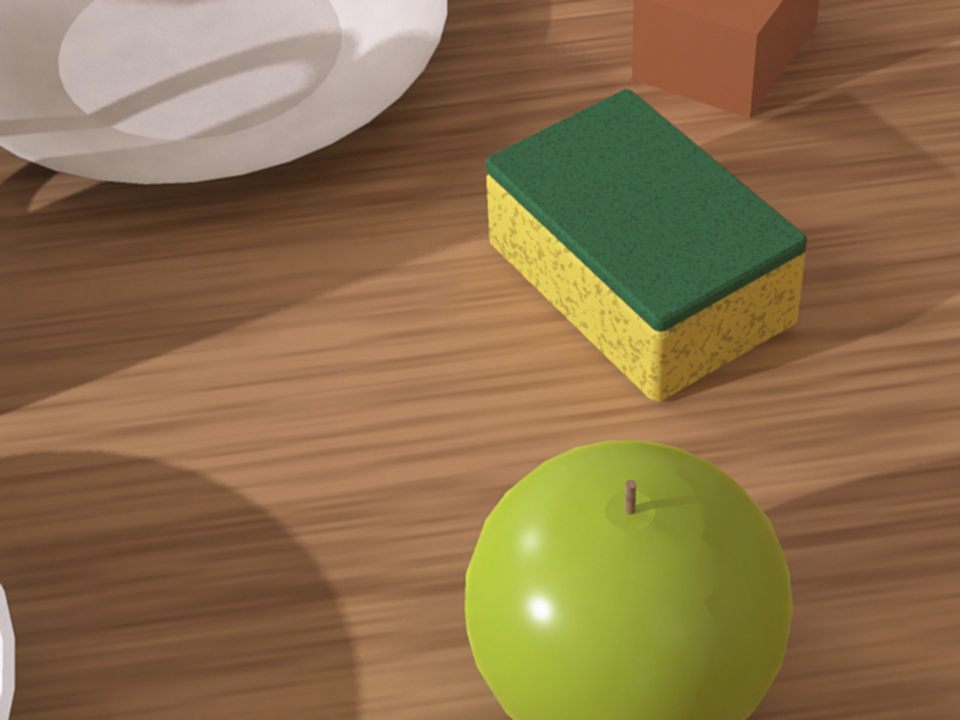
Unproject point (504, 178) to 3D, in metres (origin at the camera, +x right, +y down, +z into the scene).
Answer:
(0.008, -0.056, 0.589)

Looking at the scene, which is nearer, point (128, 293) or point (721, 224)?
point (721, 224)

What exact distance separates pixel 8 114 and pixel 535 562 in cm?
29.7

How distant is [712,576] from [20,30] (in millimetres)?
372

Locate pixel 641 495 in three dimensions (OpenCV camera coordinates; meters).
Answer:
(0.039, 0.032, 0.456)

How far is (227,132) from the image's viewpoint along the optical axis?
659mm

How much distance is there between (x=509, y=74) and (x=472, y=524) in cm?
20.0

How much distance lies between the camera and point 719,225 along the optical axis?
57.1 cm

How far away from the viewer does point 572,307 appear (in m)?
0.59

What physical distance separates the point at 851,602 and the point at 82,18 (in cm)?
36.4

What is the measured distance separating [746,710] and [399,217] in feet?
0.77

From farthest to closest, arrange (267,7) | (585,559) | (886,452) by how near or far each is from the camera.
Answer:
(267,7) → (886,452) → (585,559)

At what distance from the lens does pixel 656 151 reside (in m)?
0.59

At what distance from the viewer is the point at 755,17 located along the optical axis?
0.64m

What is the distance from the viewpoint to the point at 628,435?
567 mm

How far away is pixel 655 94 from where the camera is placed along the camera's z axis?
670 mm

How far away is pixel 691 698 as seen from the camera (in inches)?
17.59

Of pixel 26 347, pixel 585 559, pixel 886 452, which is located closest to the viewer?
pixel 585 559

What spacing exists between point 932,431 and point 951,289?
2.35 inches

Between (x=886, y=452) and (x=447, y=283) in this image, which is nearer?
(x=886, y=452)

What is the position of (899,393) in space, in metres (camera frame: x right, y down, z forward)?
(0.126, 0.010, 0.573)

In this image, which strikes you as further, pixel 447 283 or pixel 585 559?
pixel 447 283

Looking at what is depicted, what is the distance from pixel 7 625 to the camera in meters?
0.48
